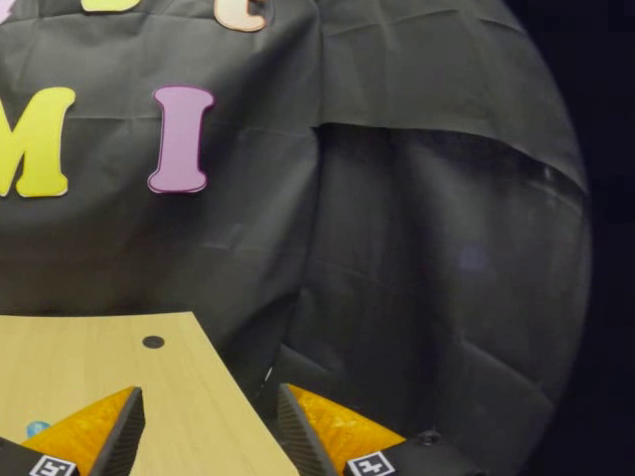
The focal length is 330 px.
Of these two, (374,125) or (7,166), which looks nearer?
(7,166)

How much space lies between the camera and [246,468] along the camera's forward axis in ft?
1.130

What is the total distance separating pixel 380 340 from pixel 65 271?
0.850 metres

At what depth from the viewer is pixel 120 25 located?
517 mm

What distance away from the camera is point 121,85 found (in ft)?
1.838

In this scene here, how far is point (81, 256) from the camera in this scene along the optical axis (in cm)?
58.1

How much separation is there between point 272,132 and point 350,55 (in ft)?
1.315

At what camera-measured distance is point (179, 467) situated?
0.307 meters

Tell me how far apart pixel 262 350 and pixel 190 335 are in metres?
0.376

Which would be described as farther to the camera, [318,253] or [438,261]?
[318,253]

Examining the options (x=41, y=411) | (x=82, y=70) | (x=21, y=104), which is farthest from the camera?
(x=82, y=70)

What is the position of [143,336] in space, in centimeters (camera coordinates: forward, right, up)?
(61.1, -39.1, -26.5)

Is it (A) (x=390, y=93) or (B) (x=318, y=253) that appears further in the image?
(B) (x=318, y=253)

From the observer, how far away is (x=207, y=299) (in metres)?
0.816

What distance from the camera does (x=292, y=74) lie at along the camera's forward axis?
860 mm

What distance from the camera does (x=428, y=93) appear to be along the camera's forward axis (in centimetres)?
68.8

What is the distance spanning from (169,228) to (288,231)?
13.95 inches

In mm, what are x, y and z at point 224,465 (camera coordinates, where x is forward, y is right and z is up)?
(339, -103, -389)

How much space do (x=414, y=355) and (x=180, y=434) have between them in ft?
1.947

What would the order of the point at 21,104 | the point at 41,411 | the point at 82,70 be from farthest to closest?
the point at 82,70 → the point at 21,104 → the point at 41,411

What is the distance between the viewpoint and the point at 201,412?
1.439 feet

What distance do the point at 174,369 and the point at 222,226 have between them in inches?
17.16

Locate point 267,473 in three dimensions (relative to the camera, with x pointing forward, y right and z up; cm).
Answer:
(34.4, -3.5, -40.0)
